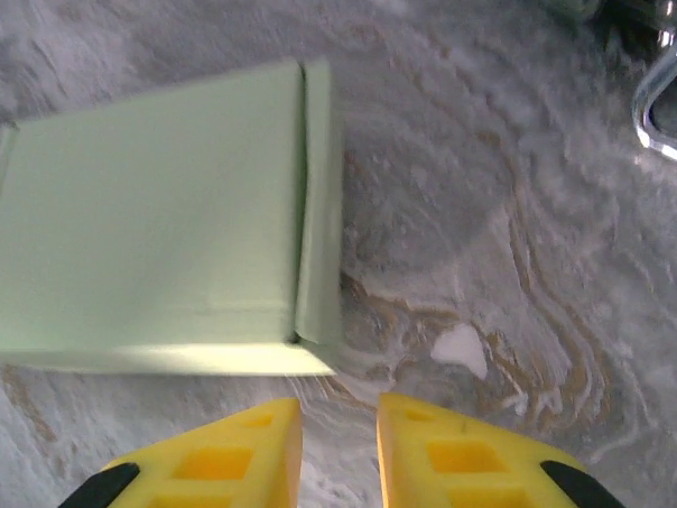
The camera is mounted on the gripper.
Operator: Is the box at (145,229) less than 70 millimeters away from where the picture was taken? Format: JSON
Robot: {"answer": false}
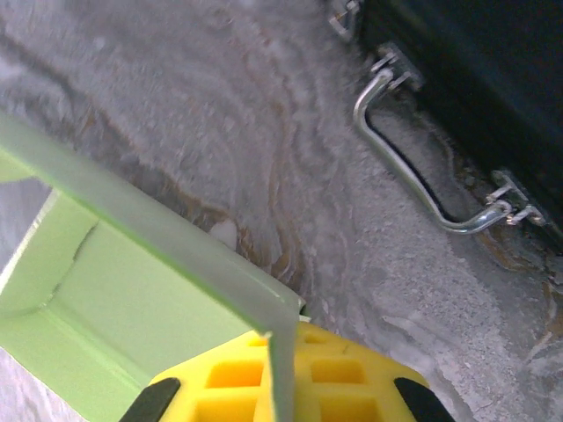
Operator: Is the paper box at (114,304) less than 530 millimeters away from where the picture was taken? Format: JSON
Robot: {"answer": true}
